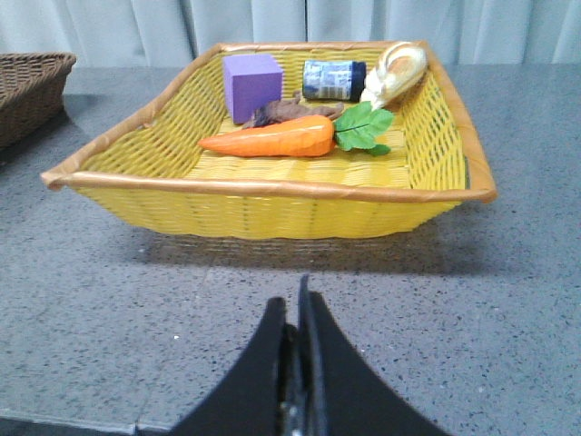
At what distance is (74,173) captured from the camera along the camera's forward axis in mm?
293

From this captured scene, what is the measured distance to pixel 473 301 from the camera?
294mm

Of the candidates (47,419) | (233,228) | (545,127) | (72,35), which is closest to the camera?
(47,419)

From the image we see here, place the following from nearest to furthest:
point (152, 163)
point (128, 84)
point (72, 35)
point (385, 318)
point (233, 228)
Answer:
point (385, 318) < point (233, 228) < point (152, 163) < point (128, 84) < point (72, 35)

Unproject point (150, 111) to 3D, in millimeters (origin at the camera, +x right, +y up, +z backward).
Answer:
(-136, 95, -444)

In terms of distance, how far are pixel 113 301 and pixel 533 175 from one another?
379mm

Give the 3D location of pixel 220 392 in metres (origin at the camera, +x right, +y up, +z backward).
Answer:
(-0.011, -0.030, -0.073)

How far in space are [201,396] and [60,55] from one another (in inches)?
21.42

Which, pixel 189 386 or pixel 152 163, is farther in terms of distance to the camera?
pixel 152 163

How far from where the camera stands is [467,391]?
0.788ft

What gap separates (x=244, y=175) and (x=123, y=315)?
0.179 meters

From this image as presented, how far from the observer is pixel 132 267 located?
13.42 inches

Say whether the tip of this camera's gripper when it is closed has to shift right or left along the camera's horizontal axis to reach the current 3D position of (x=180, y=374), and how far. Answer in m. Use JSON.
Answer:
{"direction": "left", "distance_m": 0.065}

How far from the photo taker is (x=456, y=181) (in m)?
0.308

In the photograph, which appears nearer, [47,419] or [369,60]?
[47,419]

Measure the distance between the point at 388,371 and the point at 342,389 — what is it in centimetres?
19.7

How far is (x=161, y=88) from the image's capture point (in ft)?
2.275

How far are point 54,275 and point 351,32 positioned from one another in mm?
573

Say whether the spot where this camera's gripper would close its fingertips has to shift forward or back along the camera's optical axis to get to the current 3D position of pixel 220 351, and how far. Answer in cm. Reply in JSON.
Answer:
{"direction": "forward", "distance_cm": 15.4}

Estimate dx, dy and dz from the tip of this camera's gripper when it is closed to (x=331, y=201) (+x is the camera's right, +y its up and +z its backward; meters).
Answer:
(0.025, 0.036, -0.163)

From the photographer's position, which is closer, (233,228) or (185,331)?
(185,331)

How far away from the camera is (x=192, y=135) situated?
18.88 inches

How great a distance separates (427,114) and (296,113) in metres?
0.139

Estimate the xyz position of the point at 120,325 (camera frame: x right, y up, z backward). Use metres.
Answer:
(-0.109, -0.077, -0.293)

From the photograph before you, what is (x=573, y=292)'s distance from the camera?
0.295 m

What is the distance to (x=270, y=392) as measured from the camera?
2.85 inches

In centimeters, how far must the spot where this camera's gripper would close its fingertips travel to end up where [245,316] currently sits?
18.4
